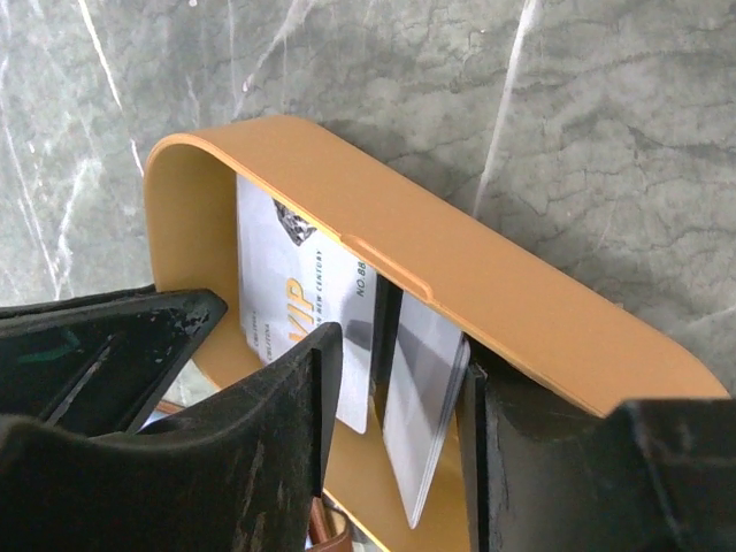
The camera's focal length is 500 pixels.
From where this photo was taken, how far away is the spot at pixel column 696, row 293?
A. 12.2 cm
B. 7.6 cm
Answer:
A.
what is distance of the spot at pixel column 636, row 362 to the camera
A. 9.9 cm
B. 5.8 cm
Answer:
A.
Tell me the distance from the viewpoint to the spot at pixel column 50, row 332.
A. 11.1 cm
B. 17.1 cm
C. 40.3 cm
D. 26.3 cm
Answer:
B.
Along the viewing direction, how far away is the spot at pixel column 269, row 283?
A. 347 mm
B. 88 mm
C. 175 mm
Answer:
C.
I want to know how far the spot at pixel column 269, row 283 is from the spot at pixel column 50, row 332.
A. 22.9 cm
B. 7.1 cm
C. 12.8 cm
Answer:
B.
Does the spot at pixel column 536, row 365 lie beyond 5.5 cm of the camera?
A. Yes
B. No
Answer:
A.
